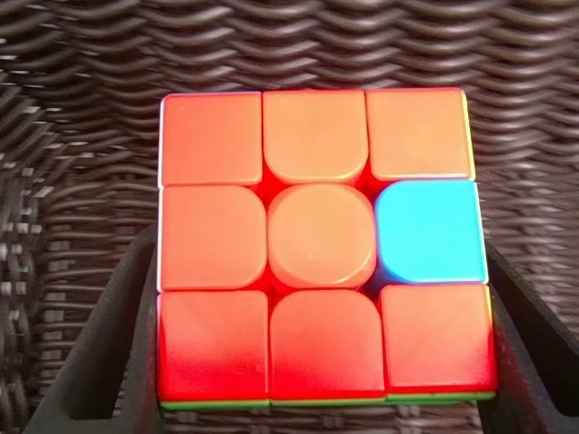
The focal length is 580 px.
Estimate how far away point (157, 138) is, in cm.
17.6
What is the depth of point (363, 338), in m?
0.102
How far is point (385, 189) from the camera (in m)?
0.109
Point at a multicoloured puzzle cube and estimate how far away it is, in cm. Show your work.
Pixel: (325, 311)
Edges: (159, 252), (483, 243)
Size in the image = √((483 − 159)² + (252 − 243)²) = 324 px
Real size ≈ 5.9 cm
Depth = focal length × real size ÷ size in the image = 580 × 5.9 ÷ 324 = 10.6 cm
